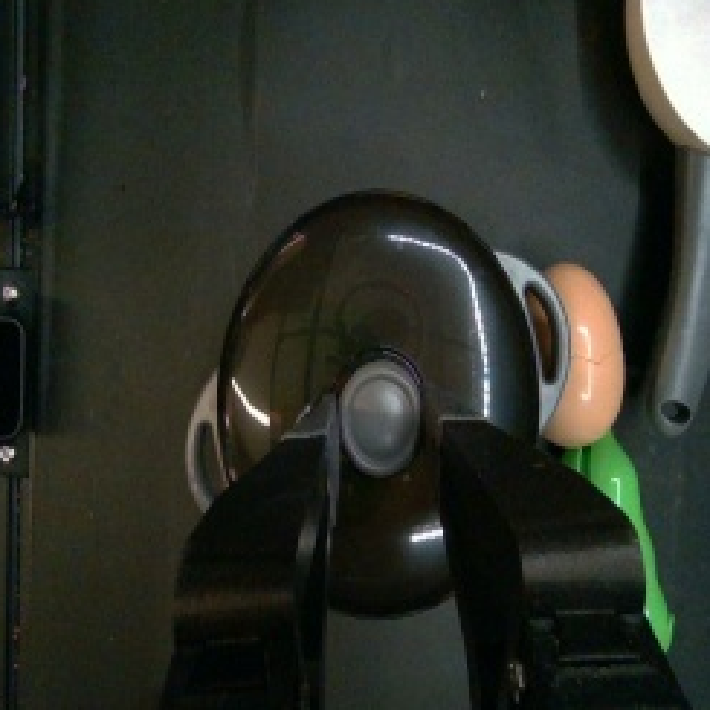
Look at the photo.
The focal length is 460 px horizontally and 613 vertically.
* **peach egg (x, y):** (583, 340)
* **the point at (236, 592) z-depth (centimetres):** 7
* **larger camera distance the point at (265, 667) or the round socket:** No round socket in this image
